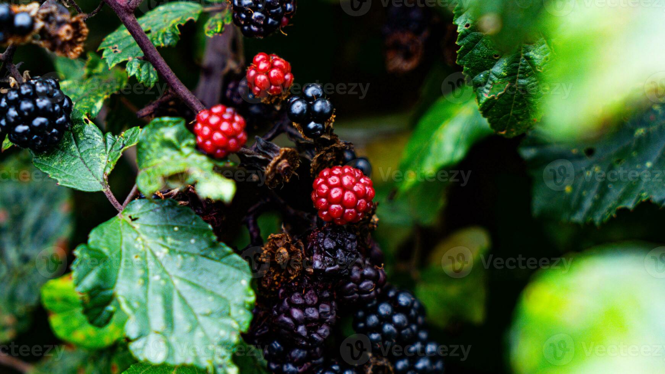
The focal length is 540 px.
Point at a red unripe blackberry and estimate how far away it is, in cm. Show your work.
Position in the image: (342, 194)
Edge pixels: (312, 191), (372, 199)
Span in pixels = √((372 - 312)² + (199 - 191)²) = 61 px
Real span ≈ 1.3 cm
Depth = focal length · real span / span in pixels = 540 · 1.3 / 61 = 11.5 cm
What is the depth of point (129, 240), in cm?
10.6
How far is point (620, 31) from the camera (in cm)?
9.0
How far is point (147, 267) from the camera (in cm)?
10.4
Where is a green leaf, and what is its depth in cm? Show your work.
Position in the image: (85, 155)
Edge pixels: (42, 171), (139, 132)
Span in pixels = √((139 - 42)² + (171 - 132)²) = 105 px
Real span ≈ 2.2 cm
Depth = focal length · real span / span in pixels = 540 · 2.2 / 105 = 11.3 cm
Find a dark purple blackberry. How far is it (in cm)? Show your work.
Position in the image: (390, 319)
Edge pixels: (354, 329), (424, 310)
Span in pixels = √((424 - 354)² + (329 - 310)²) = 73 px
Real span ≈ 1.7 cm
Depth = focal length · real span / span in pixels = 540 · 1.7 / 73 = 12.6 cm
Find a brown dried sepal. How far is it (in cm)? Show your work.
Position in the image: (280, 261)
Edge pixels: (268, 294), (289, 236)
Span in pixels = √((289 - 268)² + (294 - 236)²) = 62 px
Real span ≈ 1.3 cm
Depth = focal length · real span / span in pixels = 540 · 1.3 / 62 = 11.3 cm
